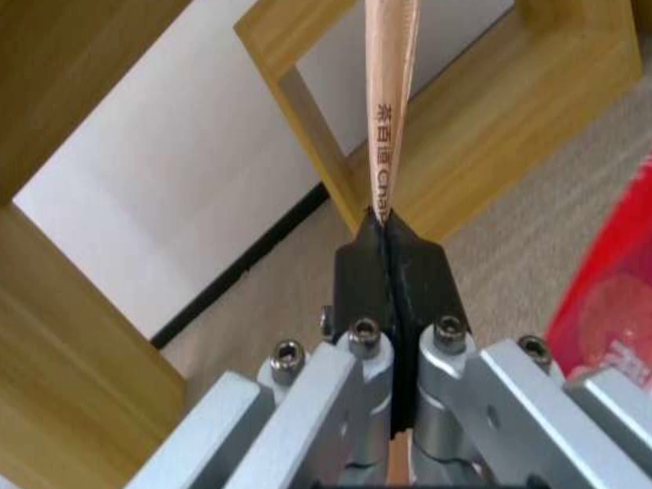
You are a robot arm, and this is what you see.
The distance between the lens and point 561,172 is 65 cm.
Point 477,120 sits 75 cm from the camera.
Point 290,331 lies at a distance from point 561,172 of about 62 cm.
